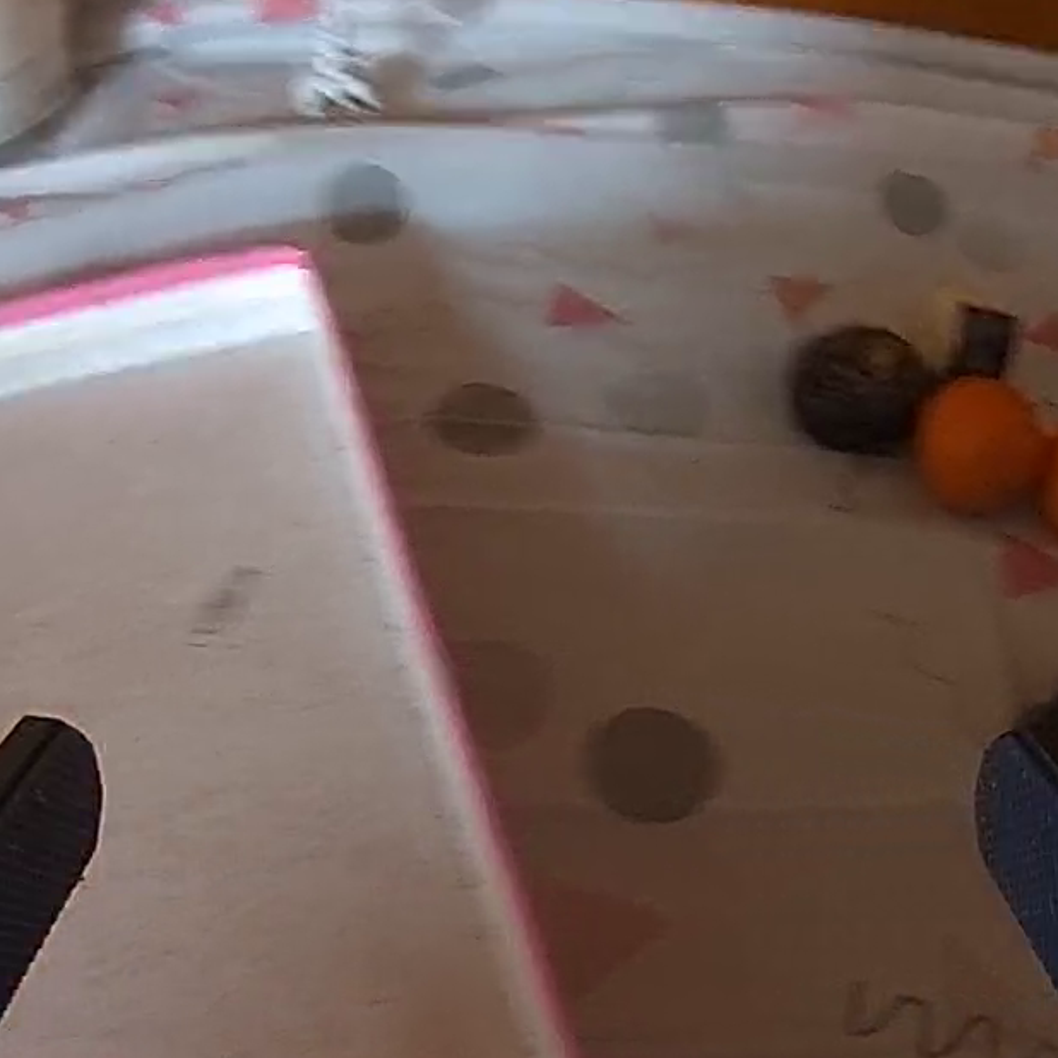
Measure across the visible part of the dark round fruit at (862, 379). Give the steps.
Real size ≈ 3.8 cm
Opposite edges: (862, 327), (862, 454)
Size in the image = 454 − 327 = 127 px
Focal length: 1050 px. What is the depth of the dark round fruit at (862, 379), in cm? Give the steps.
Distance = focal length × real size / size in the image = 1050 × 3.8 / 127 = 31.4 cm
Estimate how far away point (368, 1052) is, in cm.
17.1
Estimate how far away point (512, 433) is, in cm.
30.1
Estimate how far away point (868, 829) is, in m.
0.211
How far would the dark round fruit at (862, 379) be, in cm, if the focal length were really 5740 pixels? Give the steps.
Distance = focal length × real size / size in the image = 5740 × 3.8 / 127 = 171.7 cm
